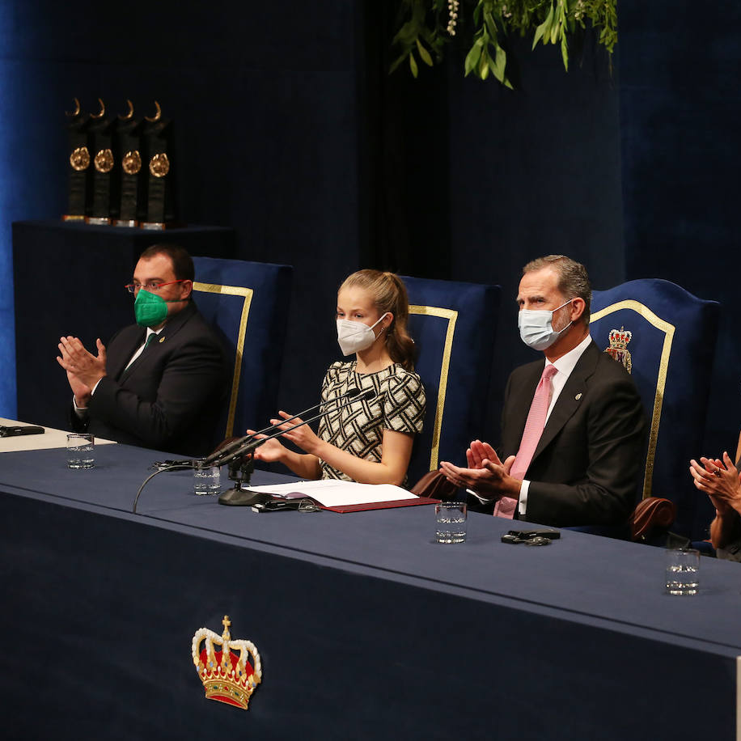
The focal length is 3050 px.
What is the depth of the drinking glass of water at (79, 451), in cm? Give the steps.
Edge pixels: (80, 433), (80, 469)
True span across the line of sight ≈ 8.3 cm
Span in the image = 469 − 433 = 36 px
Depth = focal length × true span ÷ span in the image = 3050 × 8.3 ÷ 36 = 703.2 cm
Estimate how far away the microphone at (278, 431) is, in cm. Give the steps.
Edge pixels: (198, 466), (373, 389)
True span across the line of sight ≈ 40.1 cm
Span in the image = √((373 − 198)² + (466 − 389)²) = 191 px
Depth = focal length × true span ÷ span in the image = 3050 × 40.1 ÷ 191 = 640.3 cm
